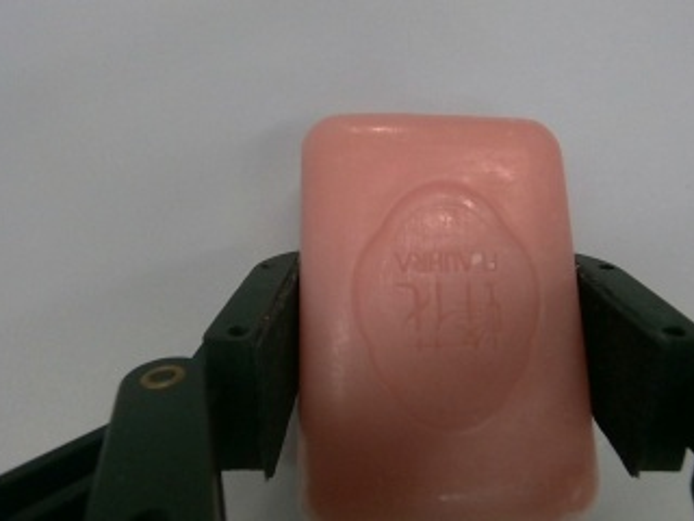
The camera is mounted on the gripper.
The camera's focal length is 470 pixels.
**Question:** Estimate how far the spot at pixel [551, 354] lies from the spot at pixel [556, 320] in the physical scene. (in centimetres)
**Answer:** About 0.6 centimeters.

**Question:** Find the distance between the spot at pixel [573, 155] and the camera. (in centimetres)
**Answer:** About 11.8 centimeters.

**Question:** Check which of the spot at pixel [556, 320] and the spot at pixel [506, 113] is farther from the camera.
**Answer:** The spot at pixel [506, 113].

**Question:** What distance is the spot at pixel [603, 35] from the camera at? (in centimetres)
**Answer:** About 12.6 centimeters.

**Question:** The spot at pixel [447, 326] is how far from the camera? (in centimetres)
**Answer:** About 7.8 centimeters.

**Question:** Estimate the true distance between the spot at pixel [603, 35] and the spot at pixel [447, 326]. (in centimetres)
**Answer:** About 10.4 centimeters.

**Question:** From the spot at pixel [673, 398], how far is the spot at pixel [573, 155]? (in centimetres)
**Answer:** About 7.2 centimeters.

